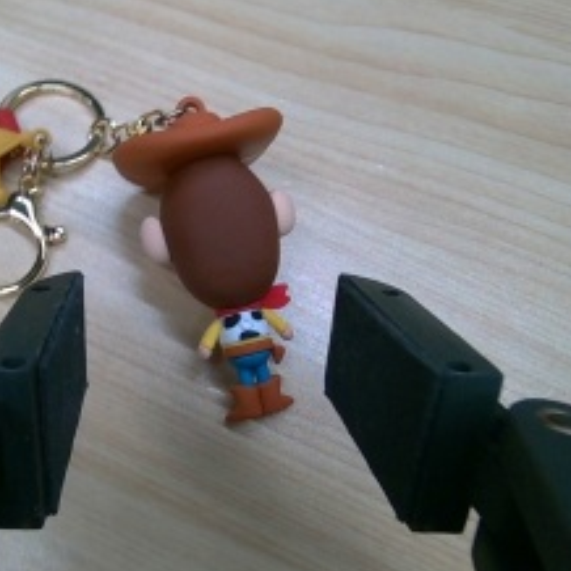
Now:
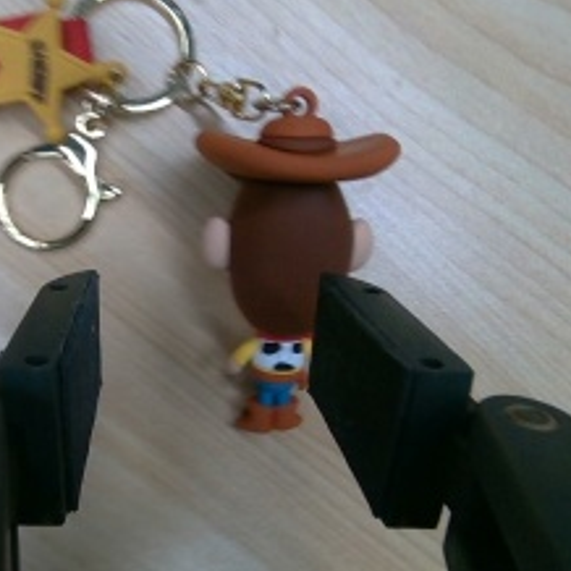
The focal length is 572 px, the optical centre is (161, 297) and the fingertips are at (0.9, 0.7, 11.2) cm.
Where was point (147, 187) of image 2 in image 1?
[90, 226]
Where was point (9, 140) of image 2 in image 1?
out of view
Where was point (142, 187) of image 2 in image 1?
[85, 226]
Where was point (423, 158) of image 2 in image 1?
[324, 154]
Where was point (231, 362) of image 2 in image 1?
[201, 348]
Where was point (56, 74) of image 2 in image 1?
out of view
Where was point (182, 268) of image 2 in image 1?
[138, 286]
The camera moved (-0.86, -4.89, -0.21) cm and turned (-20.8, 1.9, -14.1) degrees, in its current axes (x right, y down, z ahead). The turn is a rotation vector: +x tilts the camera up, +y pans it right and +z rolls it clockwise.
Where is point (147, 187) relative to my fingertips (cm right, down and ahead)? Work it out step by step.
Same point in image 1: (90, 226)
Lens distortion: small
Corrected for the turn = (90, 226) rotated by (20.8, -1.9, 14.1) degrees = (110, -25)
Shift in y = -25 - 187 = -212 px
Pixels from centre = -25 - 297 = -322 px
Depth = (focal length · move down - pixels from centre · move ahead) / shift = (572 · (-4.89) - (-322) · (-0.21)) / (-212) = (-2797.08 - 67.62) / (-212) = -2864.7 / (-212) = 13.5 cm
Right of the camera = (x - centre x) · depth / focal length = (147 - 161) · 13.5 / 572 = -0.3 cm
Down from the camera = (y - centre y) · depth / focal length = (187 - 297) · 13.5 / 572 = -2.6 cm
Offset = (right, down, depth) - fingertips = (-0.3, -2.6, 13.5) - (0.9, 0.7, 11.2) = (-1.2, -3.3, 2.3) cm
Would closing now pinch that exact spot? no
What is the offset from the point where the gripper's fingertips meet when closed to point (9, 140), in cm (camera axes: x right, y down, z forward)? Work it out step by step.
Same point in image 1: out of view, so can't triangulate
Estimated depth ≈ 13.0 cm
Right of the camera = (x - centre x) · depth / focal length = (9 - 161) · 13.0 / 572 = -3.5 cm
Down from the camera = (y - centre y) · depth / focal length = (140 - 297) · 13.0 / 572 = -3.6 cm
Offset = (right, down, depth) - fingertips = (-3.5, -3.6, 13.0) - (0.9, 0.7, 11.2) = (-4.4, -4.3, 1.8) cm
Would closing now pinch that exact spot? no
